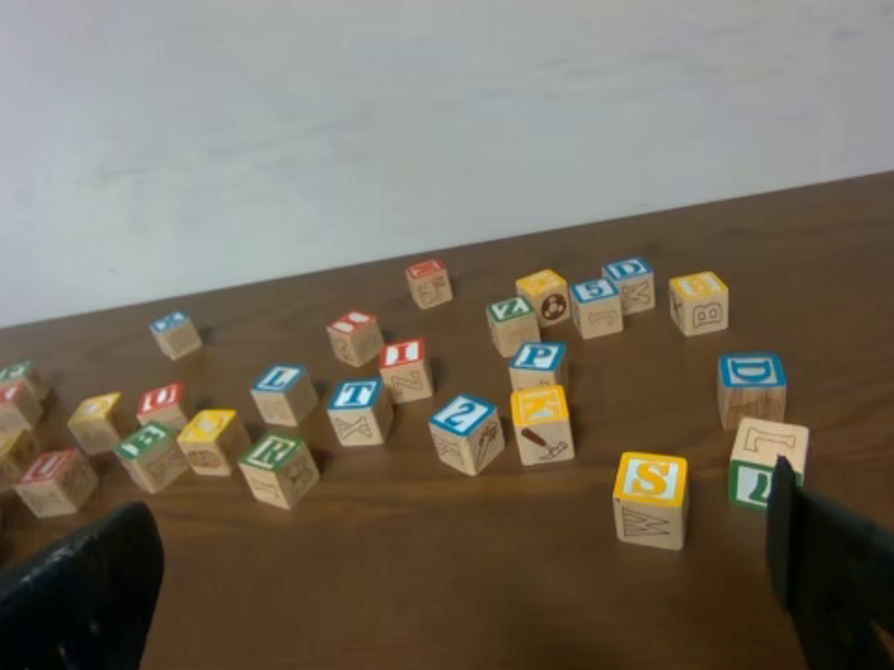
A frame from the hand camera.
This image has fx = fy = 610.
**Question:** Would the red-faced cube at (406,373) have a smaller row number than the block at (650,499) in an image array where row 0 is the top?
**Answer:** yes

**Question:** If the block at (650,499) were pushed straight away from the red-faced cube at (406,373), which way would it move from the camera's view, left or right?
**Answer:** right

**Question:** With a barrier placed midway between the block at (650,499) and the red-faced cube at (406,373), which side of it in the image, right or left, would the arm reach to grab the block at (650,499)?
**Answer:** right

**Question:** To get the red-faced cube at (406,373) sharp after focusing on the block at (650,499), would the focus have to move farther out?
**Answer:** yes

